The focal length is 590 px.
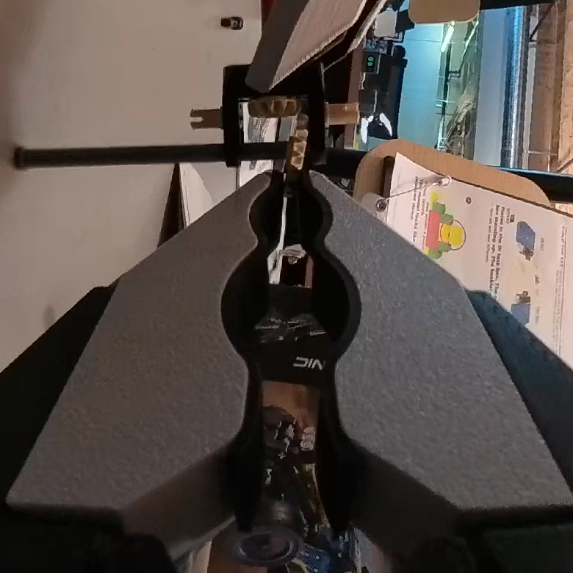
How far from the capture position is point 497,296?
0.576 m

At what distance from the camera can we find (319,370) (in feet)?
1.358

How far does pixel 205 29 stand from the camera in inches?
10.93

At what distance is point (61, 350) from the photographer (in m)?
0.085

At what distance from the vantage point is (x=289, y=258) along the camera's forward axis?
2.193 ft

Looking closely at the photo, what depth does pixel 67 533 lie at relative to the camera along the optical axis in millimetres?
64

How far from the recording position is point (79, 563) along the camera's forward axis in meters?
0.062

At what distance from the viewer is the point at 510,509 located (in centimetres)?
6.7

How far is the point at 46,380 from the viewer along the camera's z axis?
8.0 centimetres
